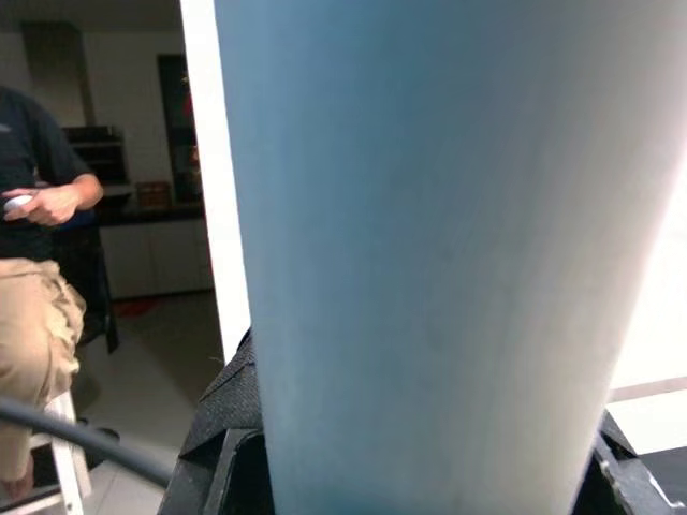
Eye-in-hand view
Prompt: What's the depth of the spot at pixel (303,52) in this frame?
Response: 4.0 cm

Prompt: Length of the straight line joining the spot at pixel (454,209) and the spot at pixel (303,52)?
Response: 2.0 cm

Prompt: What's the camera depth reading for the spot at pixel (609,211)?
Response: 4.3 cm

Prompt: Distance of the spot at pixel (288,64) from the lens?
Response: 4.1 cm

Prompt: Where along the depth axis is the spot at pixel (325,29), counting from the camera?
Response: 3.9 cm

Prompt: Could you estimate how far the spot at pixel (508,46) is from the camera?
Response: 3.7 cm

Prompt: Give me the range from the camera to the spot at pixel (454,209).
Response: 4.2 cm

